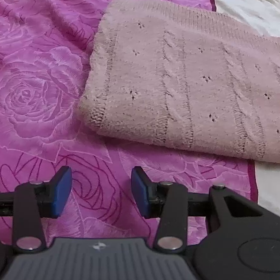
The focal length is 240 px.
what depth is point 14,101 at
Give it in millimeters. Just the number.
189
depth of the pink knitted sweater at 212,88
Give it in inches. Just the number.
8.8
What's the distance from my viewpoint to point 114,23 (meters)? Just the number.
0.230
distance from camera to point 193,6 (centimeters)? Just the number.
34.9
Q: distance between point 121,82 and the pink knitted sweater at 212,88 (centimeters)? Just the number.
9.2
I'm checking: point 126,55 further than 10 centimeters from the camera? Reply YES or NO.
YES.
